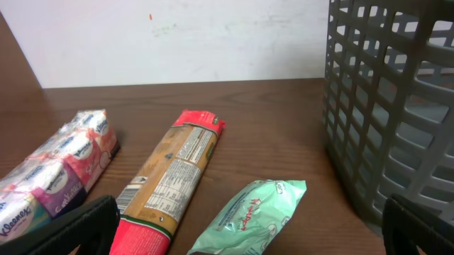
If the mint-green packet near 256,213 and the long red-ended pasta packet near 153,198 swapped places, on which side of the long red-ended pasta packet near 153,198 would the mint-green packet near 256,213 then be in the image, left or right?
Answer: left
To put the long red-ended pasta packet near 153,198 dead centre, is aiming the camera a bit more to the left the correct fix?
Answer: yes
